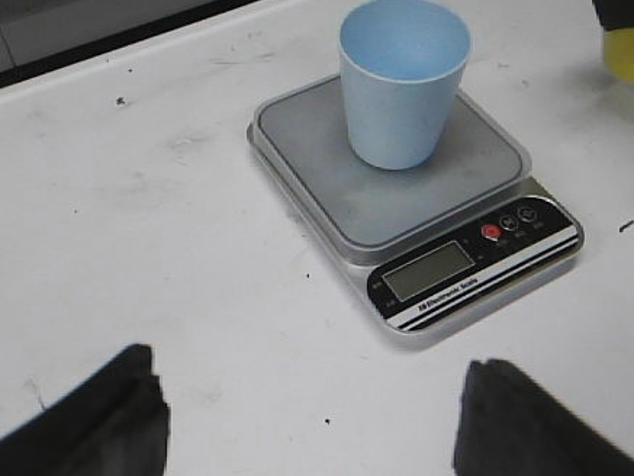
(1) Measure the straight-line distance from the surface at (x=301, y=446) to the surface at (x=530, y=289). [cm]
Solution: 17.0
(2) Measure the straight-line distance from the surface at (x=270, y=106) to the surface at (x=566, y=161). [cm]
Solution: 21.3
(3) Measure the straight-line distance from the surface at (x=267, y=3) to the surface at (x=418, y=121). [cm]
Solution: 27.5
